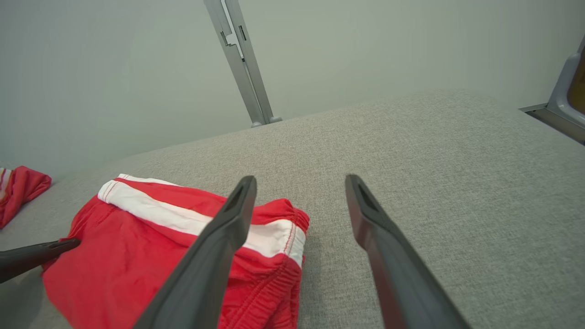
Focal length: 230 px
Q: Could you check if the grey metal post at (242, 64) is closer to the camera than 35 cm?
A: no
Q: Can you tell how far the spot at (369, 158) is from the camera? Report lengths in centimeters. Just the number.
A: 25.6
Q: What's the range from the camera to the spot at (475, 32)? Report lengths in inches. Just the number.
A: 22.7
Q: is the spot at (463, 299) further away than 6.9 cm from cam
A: yes
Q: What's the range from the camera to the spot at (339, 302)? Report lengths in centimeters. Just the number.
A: 15.2
